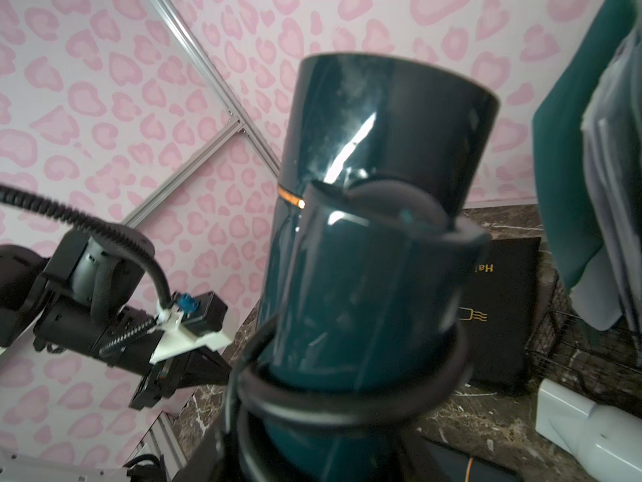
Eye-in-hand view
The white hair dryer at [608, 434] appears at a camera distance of 25.4 cm.
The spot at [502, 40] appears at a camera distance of 42.6 cm.
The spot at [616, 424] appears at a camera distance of 25.6 cm.
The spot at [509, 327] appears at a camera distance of 40.5 cm.
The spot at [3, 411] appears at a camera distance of 51.6 cm.
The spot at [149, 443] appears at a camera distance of 66.0 cm.
